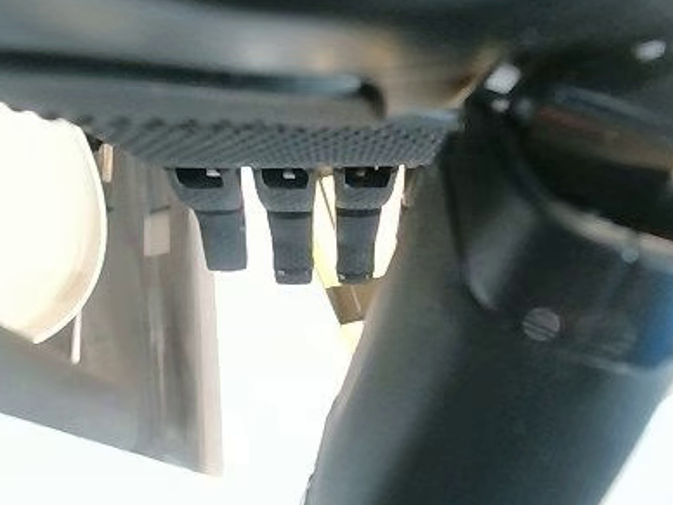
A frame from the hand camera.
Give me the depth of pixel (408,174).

11.6 cm

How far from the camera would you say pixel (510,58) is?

5.1 cm

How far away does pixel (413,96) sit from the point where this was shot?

5.6 cm

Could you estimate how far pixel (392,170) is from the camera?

12.2 cm

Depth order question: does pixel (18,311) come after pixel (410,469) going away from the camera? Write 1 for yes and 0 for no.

1

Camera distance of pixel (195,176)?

12.3 cm

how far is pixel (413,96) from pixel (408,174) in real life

6.0 cm

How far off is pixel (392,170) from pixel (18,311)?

25.3 cm

